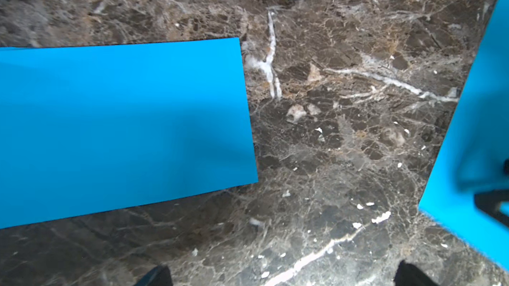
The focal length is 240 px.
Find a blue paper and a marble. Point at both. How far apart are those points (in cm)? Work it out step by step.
Blue paper: at (90, 130), depth ≈ 15.8 cm
Marble: at (358, 58), depth ≈ 21.2 cm
Offset across the image ≈ 20.4 cm
Depth offset = 21.2 - 15.8 = 5.4 cm
Distance = √(offset across the image² + depth offset²) = √(20.4² + 5.4²) = 21.1 cm
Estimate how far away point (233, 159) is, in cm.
17.4
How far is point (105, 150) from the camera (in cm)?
15.8
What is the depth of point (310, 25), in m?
0.208
